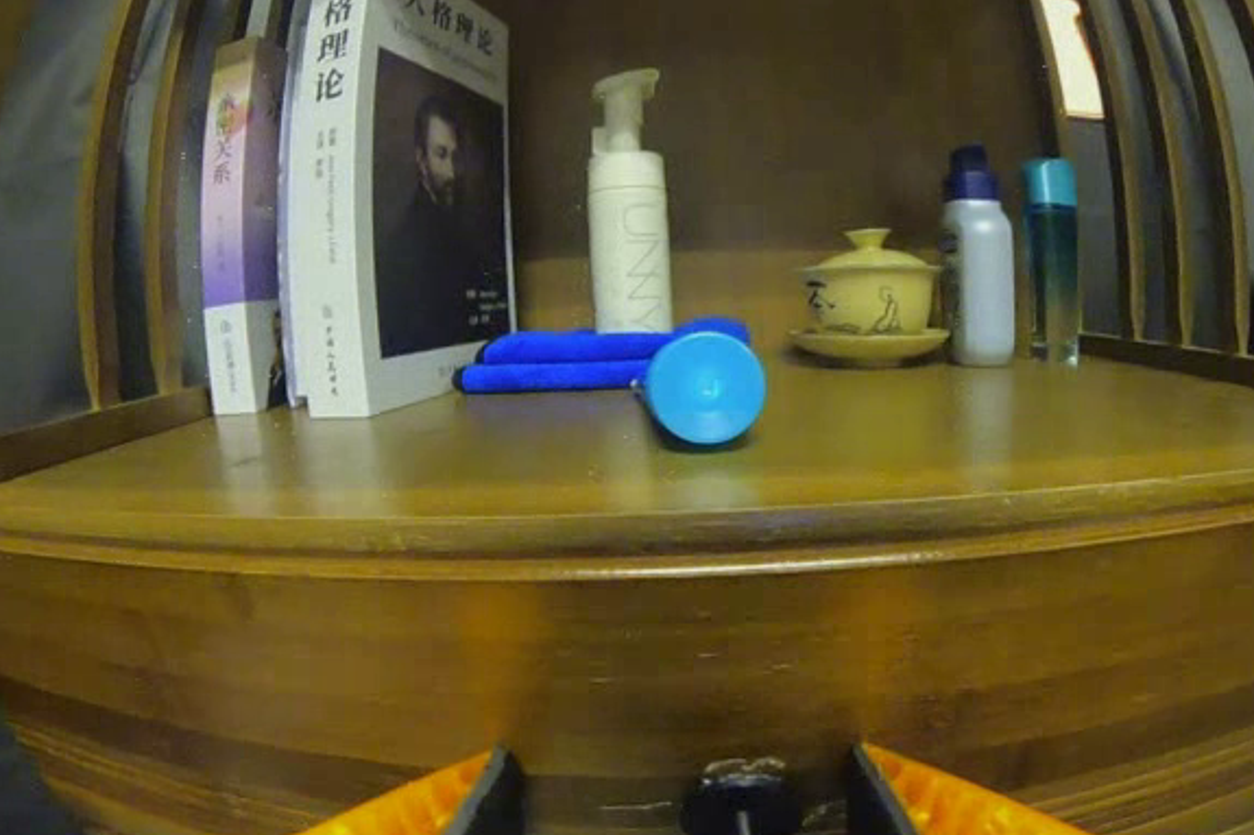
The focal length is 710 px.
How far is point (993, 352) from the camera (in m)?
0.360
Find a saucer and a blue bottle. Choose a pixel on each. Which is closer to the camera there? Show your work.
Saucer: at (873, 349), depth ≈ 35.8 cm
Blue bottle: at (703, 384), depth ≈ 19.7 cm
Compare the depths: 19.7 < 35.8
Closer to the camera: blue bottle
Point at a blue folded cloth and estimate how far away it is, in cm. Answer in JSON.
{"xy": [568, 352], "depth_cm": 34.0}
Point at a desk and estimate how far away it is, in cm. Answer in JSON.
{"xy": [1008, 463], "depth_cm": 16.1}
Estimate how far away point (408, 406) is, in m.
0.310
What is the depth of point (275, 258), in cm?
32.2
